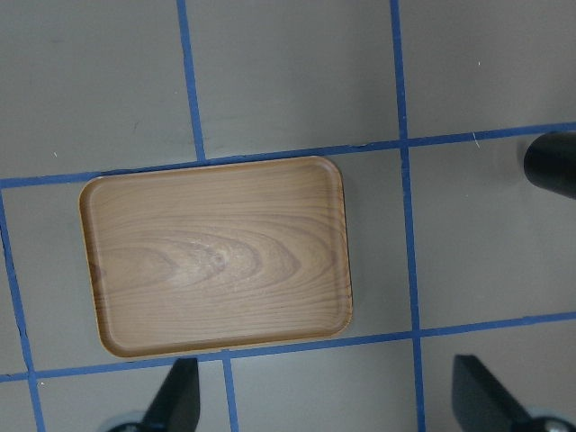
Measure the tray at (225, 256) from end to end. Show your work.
Physical size ≈ 31.5 cm
Edges: (89, 269), (347, 245)
Apparent size = sqrt((347 - 89)^2 + (269 - 245)^2) = 259 px
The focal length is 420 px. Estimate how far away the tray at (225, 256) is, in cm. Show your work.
Depth = focal length * physical size / apparent size = 420 * 31.5 / 259 = 51.1 cm
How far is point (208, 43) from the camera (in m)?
0.483
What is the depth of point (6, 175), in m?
0.492
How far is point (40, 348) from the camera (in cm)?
51.9
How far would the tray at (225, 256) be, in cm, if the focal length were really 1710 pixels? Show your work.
Depth = focal length * physical size / apparent size = 1710 * 31.5 / 259 = 208.0 cm
